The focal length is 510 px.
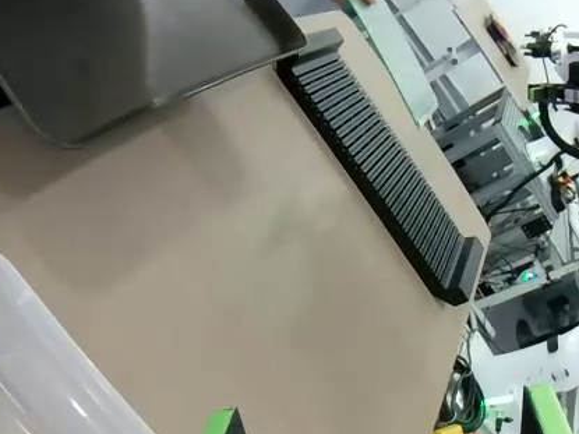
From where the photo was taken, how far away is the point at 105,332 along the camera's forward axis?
382 millimetres

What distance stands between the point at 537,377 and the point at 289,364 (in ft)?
2.123

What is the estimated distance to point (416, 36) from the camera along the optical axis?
3.792 meters

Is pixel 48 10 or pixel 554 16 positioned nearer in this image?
pixel 48 10

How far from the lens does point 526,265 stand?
2730 millimetres

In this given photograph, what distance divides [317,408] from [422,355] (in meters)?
0.241

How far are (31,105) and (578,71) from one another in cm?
76.4

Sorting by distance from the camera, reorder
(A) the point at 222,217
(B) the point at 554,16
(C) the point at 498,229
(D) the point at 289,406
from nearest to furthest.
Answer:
(D) the point at 289,406, (A) the point at 222,217, (C) the point at 498,229, (B) the point at 554,16

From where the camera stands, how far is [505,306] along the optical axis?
3260 millimetres

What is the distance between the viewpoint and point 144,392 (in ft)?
1.253

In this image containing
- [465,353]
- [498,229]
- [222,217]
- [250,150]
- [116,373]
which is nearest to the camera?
[116,373]

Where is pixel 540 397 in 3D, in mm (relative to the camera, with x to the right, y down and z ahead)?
(68, 48, 119)

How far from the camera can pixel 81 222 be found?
412mm

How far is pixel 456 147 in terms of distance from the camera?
249.7 centimetres

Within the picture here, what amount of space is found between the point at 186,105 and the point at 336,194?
250mm

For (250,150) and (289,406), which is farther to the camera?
(250,150)

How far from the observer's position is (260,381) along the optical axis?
0.468 metres

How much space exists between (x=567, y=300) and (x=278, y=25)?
348.2cm

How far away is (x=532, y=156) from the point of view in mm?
2341

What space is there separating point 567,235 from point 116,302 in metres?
2.635

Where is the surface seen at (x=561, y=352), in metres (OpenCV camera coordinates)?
(0.535, 0.260, 0.872)

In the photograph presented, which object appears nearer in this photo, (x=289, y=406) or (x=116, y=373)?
(x=116, y=373)

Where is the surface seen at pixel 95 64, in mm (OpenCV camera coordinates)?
(-178, -141, 428)
